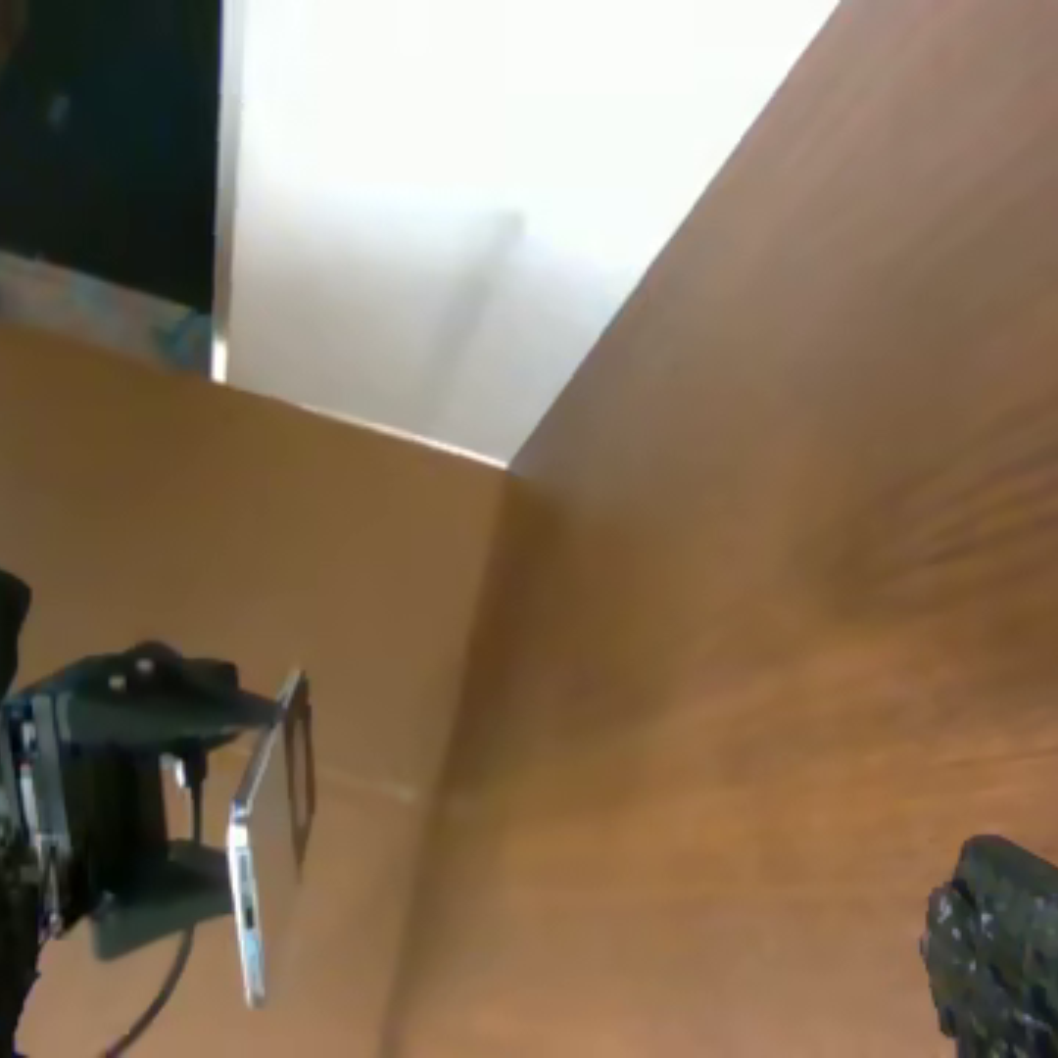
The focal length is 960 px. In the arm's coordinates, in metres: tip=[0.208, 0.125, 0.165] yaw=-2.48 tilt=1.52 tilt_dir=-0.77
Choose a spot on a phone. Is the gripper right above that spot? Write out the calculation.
Phone: pixel (274, 806)
Going straight down, the gripper lands: right of the image
Offset right in the image ≈ -0.216 m
Offset up in the image ≈ 0.177 m
Image right, in the arm's axes = (cos(yaw), sin(yaw)) = (cos(-2.48), sin(-2.48)) = (-0.789, -0.614)
Image up, in the arm's axes = (-sin(yaw), cos(yaw)) = (0.614, -0.789)
Move = offset right × image right + offset up × image up = -0.216 × (-0.789, -0.614) + 0.177 × (0.614, -0.789) = (0.279, -0.007) m
New position = tip + move = (0.208, 0.125) + (0.279, -0.007) = (0.487, 0.118) m
Distance to move = √(0.279² + (-0.007)²) = 0.279 m
Lined up (within 0.02 m)? 0.279 ≥ 0.02, so no
